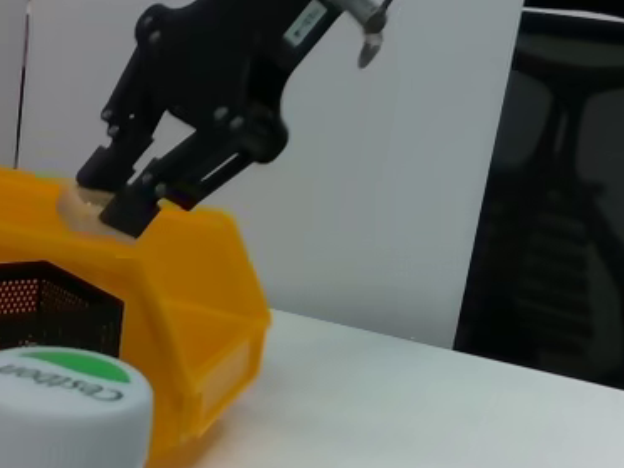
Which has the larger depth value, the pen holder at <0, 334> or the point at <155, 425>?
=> the point at <155, 425>
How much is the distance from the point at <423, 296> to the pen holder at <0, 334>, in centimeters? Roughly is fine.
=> about 51 cm
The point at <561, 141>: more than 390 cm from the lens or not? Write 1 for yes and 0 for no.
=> 0
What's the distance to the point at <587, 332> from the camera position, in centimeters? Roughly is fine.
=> about 172 cm
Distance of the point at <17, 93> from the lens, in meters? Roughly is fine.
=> about 0.86 m
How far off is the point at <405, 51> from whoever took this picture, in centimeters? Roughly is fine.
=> about 82 cm
